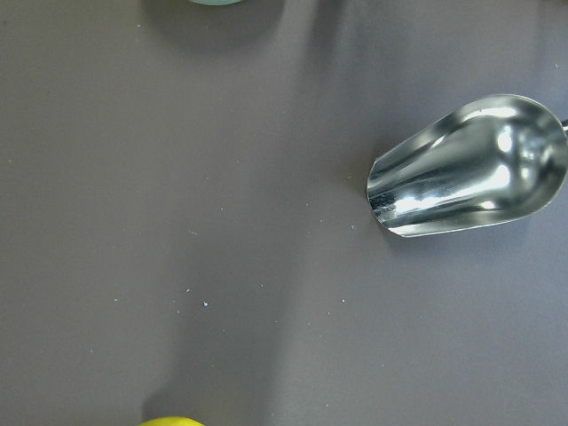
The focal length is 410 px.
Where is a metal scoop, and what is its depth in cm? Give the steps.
Location: (470, 168)
Edges: (459, 108), (477, 227)
Size in the image = sqrt((477 - 459)**2 + (227 - 108)**2) = 120 px
Physical size ~ 9.5 cm
Depth = focal length * physical size / size in the image = 410 * 9.5 / 120 = 32.5 cm
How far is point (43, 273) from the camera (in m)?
0.365
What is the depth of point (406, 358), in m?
0.338
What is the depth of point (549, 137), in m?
0.304
